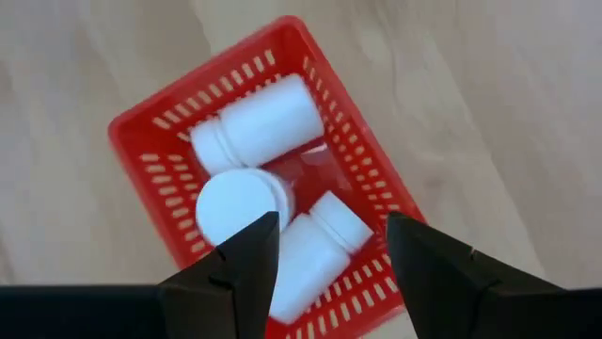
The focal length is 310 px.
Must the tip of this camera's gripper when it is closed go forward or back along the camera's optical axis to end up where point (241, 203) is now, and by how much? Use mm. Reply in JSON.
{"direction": "forward", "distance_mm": 35}

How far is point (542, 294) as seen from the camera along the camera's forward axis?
45mm

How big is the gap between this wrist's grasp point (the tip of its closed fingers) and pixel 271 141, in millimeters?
68

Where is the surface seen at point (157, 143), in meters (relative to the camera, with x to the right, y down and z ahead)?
(-0.081, -0.015, 0.170)

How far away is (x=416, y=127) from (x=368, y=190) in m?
0.058

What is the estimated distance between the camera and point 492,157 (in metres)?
0.196

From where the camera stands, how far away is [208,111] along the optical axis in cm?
16.8

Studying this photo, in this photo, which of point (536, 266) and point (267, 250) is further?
point (536, 266)

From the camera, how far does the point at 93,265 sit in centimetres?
20.5

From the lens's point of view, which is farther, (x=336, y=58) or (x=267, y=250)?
(x=336, y=58)

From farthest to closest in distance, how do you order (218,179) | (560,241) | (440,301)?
1. (560,241)
2. (218,179)
3. (440,301)

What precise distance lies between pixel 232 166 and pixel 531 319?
139 millimetres

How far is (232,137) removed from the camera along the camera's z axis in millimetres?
158

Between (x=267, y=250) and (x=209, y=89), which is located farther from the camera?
(x=209, y=89)

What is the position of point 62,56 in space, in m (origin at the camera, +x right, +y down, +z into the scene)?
(-0.169, -0.081, 0.212)

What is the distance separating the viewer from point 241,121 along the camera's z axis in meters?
0.158

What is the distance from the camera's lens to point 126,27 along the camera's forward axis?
0.691ft

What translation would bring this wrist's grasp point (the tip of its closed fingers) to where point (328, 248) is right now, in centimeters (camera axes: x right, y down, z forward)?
(0.3, 2.1, 4.5)

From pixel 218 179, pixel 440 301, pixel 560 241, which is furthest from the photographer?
pixel 560 241

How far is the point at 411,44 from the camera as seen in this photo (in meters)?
0.201

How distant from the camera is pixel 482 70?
7.82 inches

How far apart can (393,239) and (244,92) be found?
113 millimetres

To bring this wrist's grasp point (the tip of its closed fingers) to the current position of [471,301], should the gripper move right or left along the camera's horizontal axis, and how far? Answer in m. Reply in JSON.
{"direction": "right", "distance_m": 0.023}

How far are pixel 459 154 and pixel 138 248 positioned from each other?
0.223 meters

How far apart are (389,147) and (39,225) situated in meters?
0.245

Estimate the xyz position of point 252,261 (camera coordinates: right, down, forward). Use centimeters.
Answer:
(-1.1, 2.1, 7.0)

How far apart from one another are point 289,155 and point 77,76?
0.160 meters
